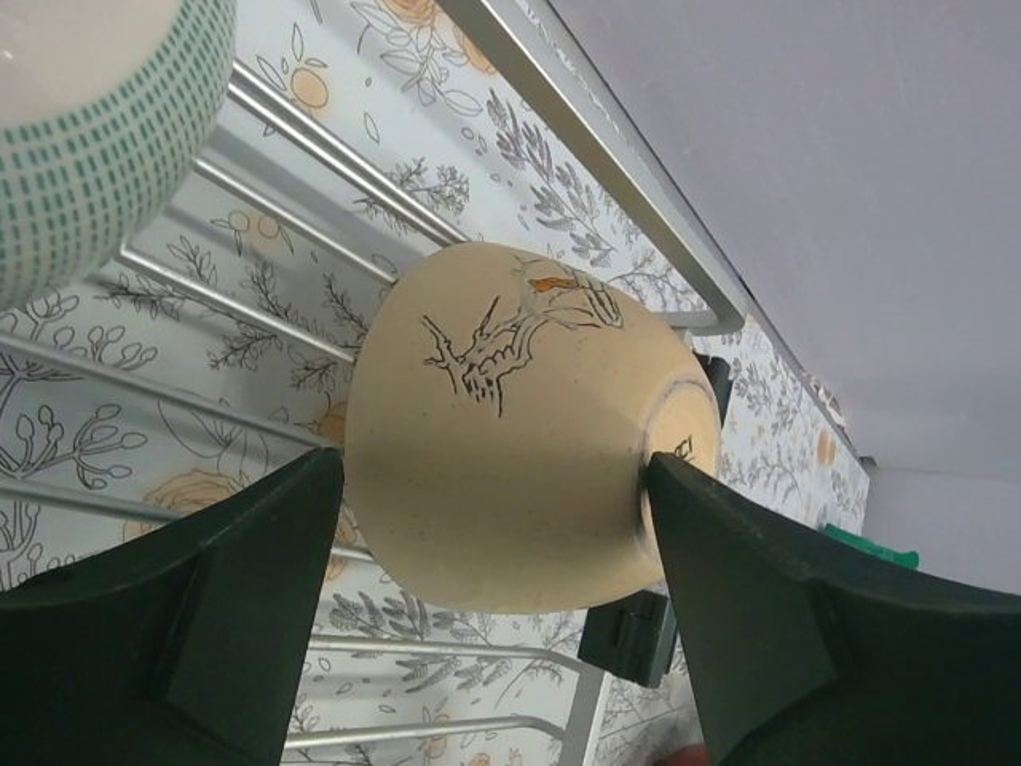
[request] Estimate the distance from the camera to the pale mint grid-patterned bowl at (101, 139). Give it in metres. Format: JSON
[reply] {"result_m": 0.079}
[request] Give me the width of the tan bowl at (519, 390), please. Give it in metres. Format: JSON
[reply] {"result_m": 0.073}
[request] Let me know the depth of the tan bowl at (519, 390). Give it in metres. Format: JSON
[reply] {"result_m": 0.134}
